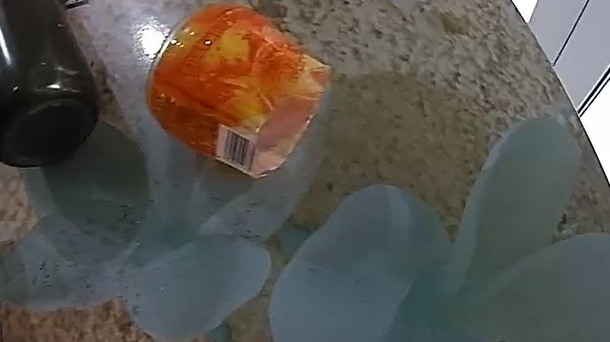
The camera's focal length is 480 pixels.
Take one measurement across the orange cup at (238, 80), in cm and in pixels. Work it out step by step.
Actual size ~ 6.1 cm
Edges: (194, 150), (274, 25)
Size in the image = sqrt((274 - 194)**2 + (150 - 25)**2) = 148 px
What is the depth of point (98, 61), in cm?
26.6
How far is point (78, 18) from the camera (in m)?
0.282
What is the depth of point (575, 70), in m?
0.613
